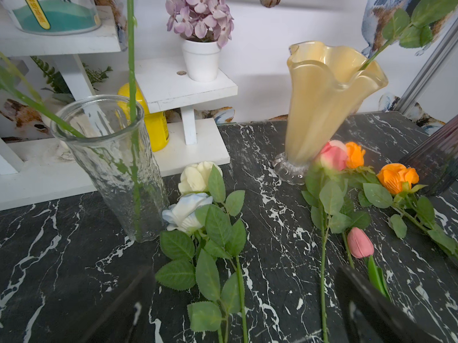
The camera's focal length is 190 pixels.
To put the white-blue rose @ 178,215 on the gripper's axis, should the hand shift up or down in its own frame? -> Move the gripper down.
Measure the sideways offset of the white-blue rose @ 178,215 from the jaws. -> Around 100 millimeters to the left.
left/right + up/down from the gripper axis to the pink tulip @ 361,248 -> Shift 184 millimeters to the right and 157 millimeters down.
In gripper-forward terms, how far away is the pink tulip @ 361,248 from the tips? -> 155 millimeters ahead.
